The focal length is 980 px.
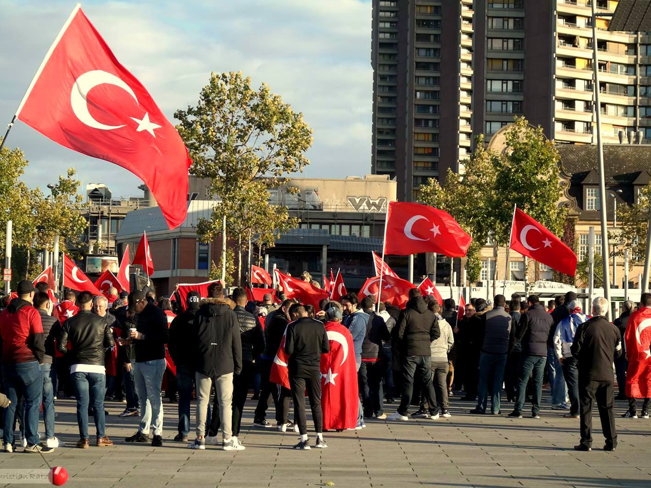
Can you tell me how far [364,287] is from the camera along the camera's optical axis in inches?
942

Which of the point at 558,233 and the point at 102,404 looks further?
the point at 558,233

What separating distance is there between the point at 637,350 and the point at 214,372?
6.89 m

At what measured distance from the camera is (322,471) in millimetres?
10212

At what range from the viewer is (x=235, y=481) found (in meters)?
9.46

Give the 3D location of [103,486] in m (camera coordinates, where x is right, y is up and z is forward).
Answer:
(-2.06, -2.25, 9.09)

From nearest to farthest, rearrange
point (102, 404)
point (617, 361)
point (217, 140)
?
point (102, 404) < point (617, 361) < point (217, 140)

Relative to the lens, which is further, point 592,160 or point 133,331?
point 592,160

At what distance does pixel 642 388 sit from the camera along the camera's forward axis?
1469 cm

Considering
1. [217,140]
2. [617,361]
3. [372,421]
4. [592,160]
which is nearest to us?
[372,421]

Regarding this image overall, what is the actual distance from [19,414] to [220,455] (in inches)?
102

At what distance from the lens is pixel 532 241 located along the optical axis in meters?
22.1

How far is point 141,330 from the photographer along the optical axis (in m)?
11.7

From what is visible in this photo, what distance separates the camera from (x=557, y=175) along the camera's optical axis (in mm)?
46491

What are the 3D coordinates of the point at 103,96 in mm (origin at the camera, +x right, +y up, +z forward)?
(-2427, 1617, 10718)

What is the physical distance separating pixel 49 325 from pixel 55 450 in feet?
5.93

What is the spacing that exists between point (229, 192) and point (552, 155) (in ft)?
50.3

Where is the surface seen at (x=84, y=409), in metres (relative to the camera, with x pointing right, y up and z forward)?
(-2.78, -1.91, 11.33)

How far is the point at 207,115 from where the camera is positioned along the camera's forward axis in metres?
44.6

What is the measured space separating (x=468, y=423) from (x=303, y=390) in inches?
155

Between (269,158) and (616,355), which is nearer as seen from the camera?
(616,355)

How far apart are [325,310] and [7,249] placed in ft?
79.0

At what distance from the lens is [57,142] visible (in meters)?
9.92
